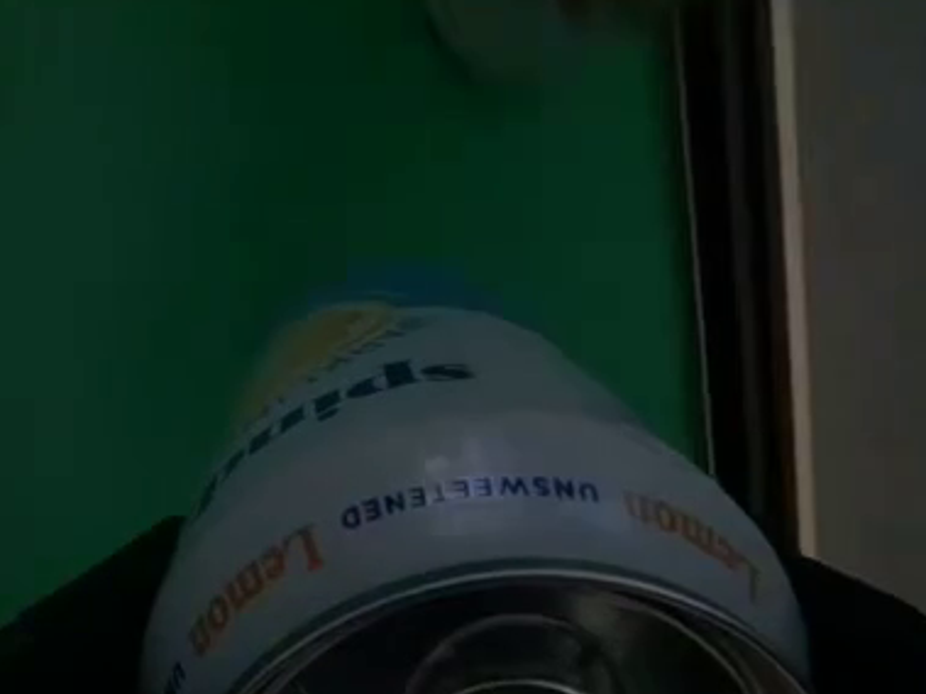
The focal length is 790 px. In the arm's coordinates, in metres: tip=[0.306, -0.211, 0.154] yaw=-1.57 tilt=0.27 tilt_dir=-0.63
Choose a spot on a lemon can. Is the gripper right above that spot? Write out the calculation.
Lemon can: at (480, 602)
Going straight down, the gripper lands at: (424, 547)
Error right in the picture ≈ -0.006 m (measured parallel to the ground, though from here the point appears right of the landing spot)
Error up in the picture ≈ 0.009 m (measured parallel to the ground, though from here the point appears below the landing spot)
Picture right, in the arm's axes = (cos(yaw), sin(yaw)) = (cos(-1.57), sin(-1.57)) = (0.001, -1.000)
Picture up, in the arm's axes = (-sin(yaw), cos(yaw)) = (1.000, 0.001)
Move = error right × picture right + error up × picture up = -0.006 × (0.001, -1.000) + 0.009 × (1.000, 0.001) = (0.009, 0.006) m
Goal = tip + move = (0.306, -0.211) + (0.009, 0.006) = (0.315, -0.205) m
Distance to move = √(0.009² + 0.006²) = 0.011 m
Lined up (within 0.02 m)? 0.011 < 0.02, so yes
